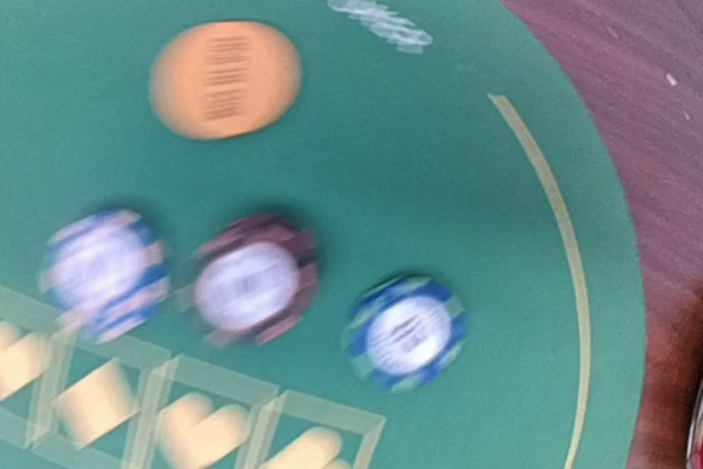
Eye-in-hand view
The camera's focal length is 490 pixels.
**If a printer prints this photo starting from its top edge, which of the orange disc at pixel (226, 79) or the blue marker disc at pixel (407, 328) gets printed first?
A) the orange disc B) the blue marker disc**
A)

**Suppose a camera move to centre the orange disc at pixel (226, 79) is too small. Which side of centre will the orange disc at pixel (226, 79) still be on, right or left?
A) right B) left**
B)

**Exchanging the blue marker disc at pixel (407, 328) with the orange disc at pixel (226, 79), does the orange disc at pixel (226, 79) travel toward the image's left or right side?
A) right B) left**
A)

**If a waterline drawn on the image rose steadily from its bottom edge, which of the orange disc at pixel (226, 79) or the blue marker disc at pixel (407, 328) would it reach first?
A) the blue marker disc B) the orange disc**
A)

